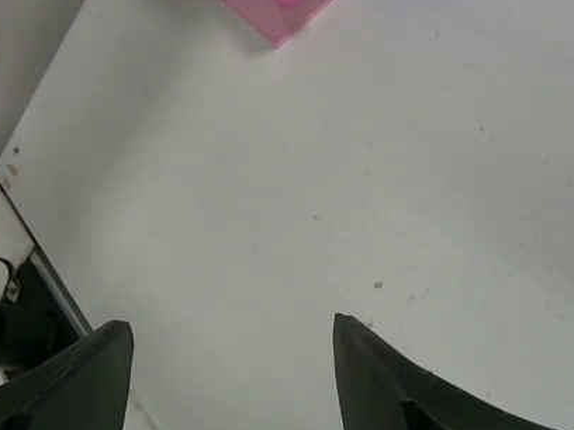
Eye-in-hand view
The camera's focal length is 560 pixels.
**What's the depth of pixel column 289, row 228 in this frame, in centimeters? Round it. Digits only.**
42

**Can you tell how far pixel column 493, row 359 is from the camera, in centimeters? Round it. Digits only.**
31

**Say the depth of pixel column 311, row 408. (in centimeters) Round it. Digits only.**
36

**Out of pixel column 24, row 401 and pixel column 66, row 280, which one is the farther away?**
pixel column 66, row 280

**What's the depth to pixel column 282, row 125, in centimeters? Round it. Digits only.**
45

